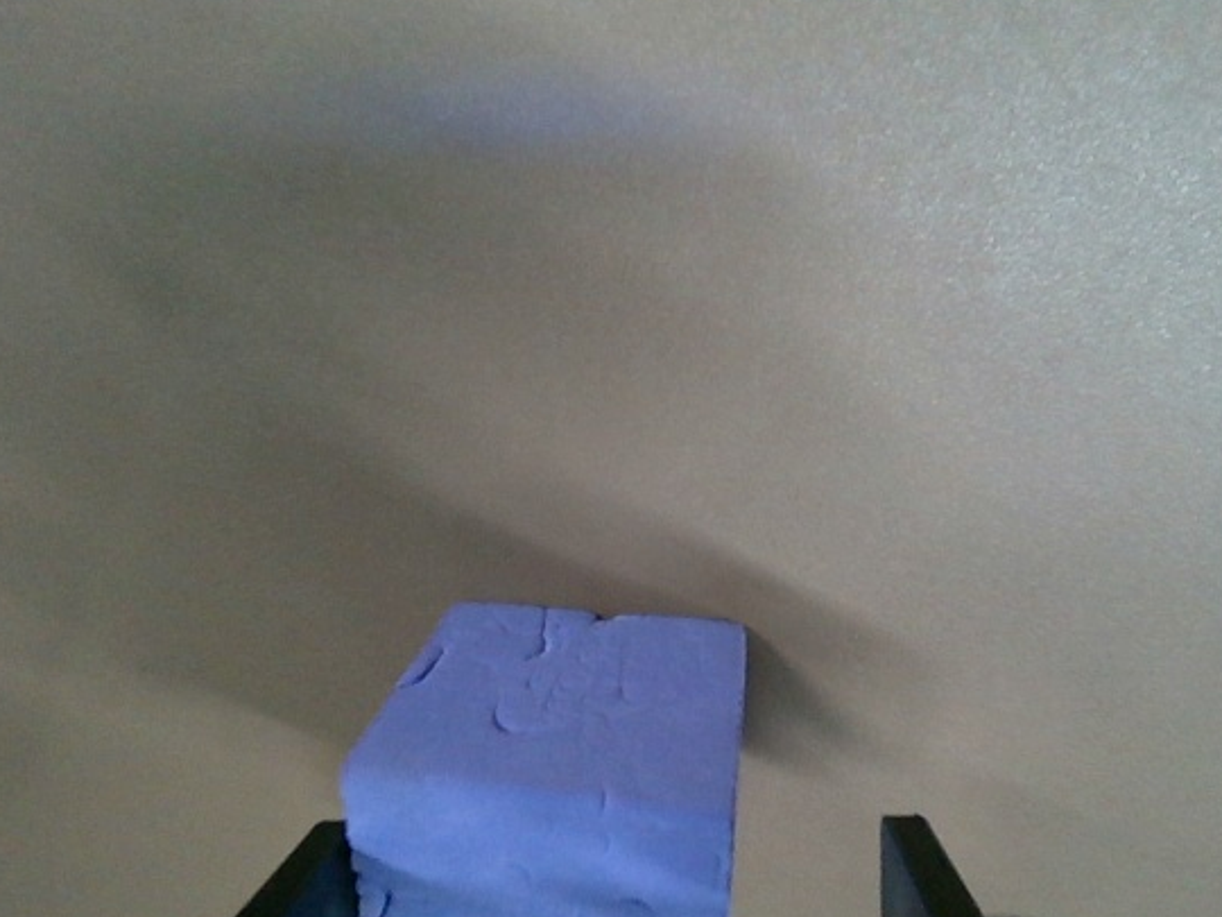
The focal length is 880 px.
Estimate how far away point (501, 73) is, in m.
0.144
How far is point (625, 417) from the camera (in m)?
0.163
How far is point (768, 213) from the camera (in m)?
0.149
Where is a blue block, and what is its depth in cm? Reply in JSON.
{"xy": [544, 775], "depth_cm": 12.6}
